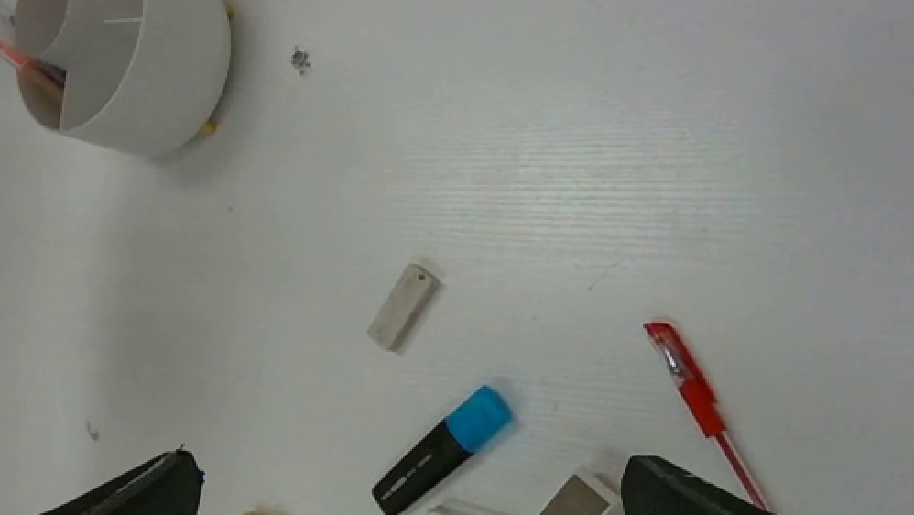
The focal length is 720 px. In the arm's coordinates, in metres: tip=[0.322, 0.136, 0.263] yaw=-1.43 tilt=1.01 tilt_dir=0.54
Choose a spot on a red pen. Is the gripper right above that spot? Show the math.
Red pen: at (691, 382)
Going straight down, the gripper lands at: (677, 424)
Gap right in the image ≈ 0.009 m
Gap up in the image ≈ 0.022 m
Image right, in the arm's axes = (cos(yaw), sin(yaw)) = (cos(-1.43), sin(-1.43)) = (0.140, -0.990)
Image up, in the arm's axes = (-sin(yaw), cos(yaw)) = (0.990, 0.140)
Move = gap right × image right + gap up × image up = 0.009 × (0.140, -0.990) + 0.022 × (0.990, 0.140) = (0.023, -0.006) m
Target = tip + move = (0.322, 0.136) + (0.023, -0.006) = (0.345, 0.130) m
Distance to move = √(0.023² + (-0.006)²) = 0.024 m
Lined up (within 0.02 m)? 0.024 ≥ 0.02, so no
